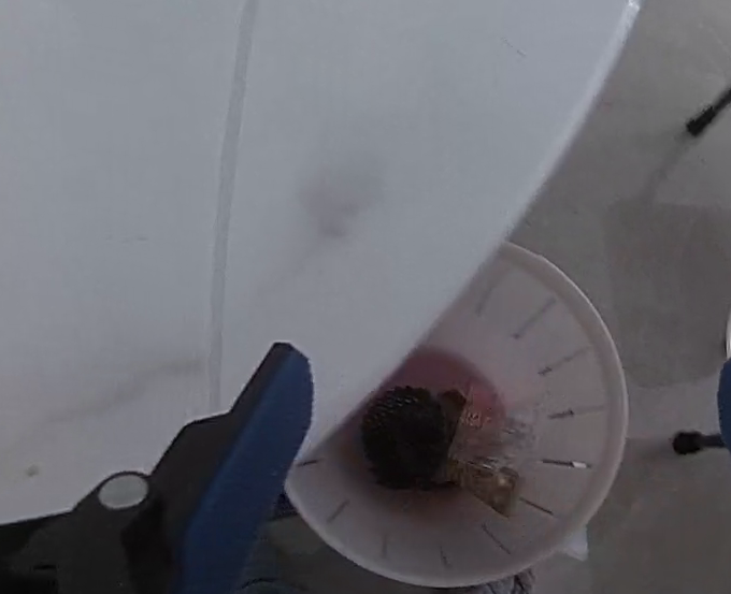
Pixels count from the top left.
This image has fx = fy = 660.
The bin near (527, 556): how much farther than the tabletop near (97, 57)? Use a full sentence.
In this image, the bin near (527, 556) is behind the tabletop near (97, 57) by roughly 15.6 centimetres.
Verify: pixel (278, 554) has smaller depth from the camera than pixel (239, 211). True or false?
false
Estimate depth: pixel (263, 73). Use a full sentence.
Pixel (263, 73) has a depth from the camera of 25.2 centimetres.
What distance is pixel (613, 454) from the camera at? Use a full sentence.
Pixel (613, 454) appears at a camera distance of 42.1 centimetres.
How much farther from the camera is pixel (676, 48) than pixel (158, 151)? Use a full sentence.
The depth of pixel (676, 48) exceeds that of pixel (158, 151) by 86.6 centimetres.
